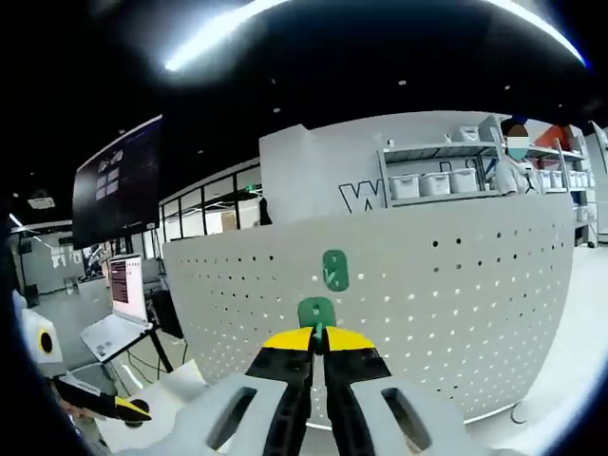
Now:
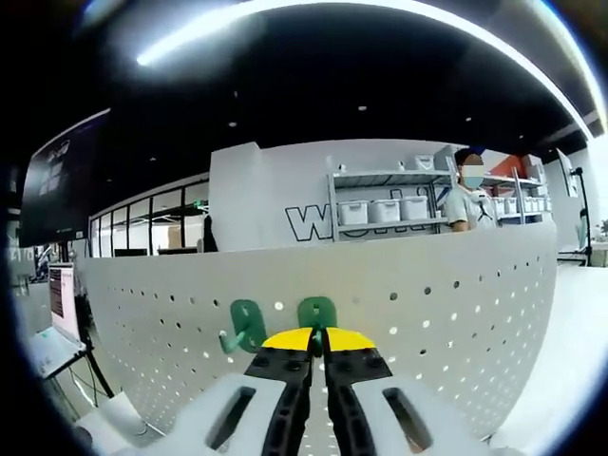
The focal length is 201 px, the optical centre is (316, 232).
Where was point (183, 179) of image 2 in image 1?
[235, 165]
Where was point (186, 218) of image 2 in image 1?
[240, 203]
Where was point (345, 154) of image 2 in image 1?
[393, 129]
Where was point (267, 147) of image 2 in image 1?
[314, 128]
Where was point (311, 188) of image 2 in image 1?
[362, 164]
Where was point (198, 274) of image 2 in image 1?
[295, 235]
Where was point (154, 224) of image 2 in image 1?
[207, 212]
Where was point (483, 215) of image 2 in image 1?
[529, 188]
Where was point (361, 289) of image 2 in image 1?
[411, 238]
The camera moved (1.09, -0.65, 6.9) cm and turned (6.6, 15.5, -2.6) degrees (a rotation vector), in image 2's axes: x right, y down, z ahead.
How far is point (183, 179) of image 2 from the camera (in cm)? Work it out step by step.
In image 1: (235, 165)
Lens distortion: too large to triangulate
Estimated depth ~ 321.5 cm
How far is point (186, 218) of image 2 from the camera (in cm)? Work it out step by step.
In image 1: (240, 203)
Lens distortion: too large to triangulate
Estimated depth ~ 321.3 cm
